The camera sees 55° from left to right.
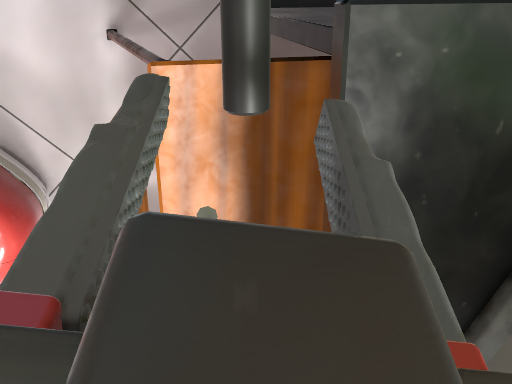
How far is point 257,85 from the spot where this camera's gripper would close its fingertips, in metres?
0.033

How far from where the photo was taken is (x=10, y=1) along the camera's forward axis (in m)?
0.974

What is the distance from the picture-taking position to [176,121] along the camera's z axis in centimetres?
68.1

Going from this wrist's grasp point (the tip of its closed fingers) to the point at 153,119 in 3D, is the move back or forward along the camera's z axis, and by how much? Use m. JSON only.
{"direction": "back", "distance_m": 0.032}

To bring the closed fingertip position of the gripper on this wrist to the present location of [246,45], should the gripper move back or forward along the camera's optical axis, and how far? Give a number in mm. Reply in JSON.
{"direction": "forward", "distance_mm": 23}

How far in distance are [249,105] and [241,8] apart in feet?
0.121

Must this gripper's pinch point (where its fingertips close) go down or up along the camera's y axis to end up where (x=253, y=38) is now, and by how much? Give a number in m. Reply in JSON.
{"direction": "up", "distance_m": 0.031}

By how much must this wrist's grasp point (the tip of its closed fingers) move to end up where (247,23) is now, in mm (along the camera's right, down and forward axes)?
(1, -36, 20)

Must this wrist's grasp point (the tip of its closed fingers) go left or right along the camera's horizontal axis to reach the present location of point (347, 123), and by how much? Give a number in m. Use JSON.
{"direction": "right", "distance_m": 0.032}

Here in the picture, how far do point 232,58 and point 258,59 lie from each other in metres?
0.010

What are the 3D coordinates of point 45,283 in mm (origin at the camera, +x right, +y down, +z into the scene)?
(-35, 15, 81)

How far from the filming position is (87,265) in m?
0.087

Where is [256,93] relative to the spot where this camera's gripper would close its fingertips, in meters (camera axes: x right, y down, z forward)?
(0.004, -0.012, 0.031)

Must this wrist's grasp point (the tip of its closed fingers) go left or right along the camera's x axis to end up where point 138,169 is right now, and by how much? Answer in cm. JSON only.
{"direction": "left", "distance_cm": 2.5}

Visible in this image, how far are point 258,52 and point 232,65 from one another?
0.011 m

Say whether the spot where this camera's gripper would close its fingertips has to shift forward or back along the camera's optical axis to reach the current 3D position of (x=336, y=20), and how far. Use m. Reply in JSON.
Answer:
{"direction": "forward", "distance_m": 0.216}

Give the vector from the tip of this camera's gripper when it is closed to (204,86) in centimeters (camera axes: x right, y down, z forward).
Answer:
(-6.7, -11.7, 50.5)

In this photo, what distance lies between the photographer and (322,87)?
2.316 feet

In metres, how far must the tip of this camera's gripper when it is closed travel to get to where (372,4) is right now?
0.243

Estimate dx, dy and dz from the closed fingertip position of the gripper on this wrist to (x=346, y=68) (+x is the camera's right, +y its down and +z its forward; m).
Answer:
(0.074, -0.067, 0.211)
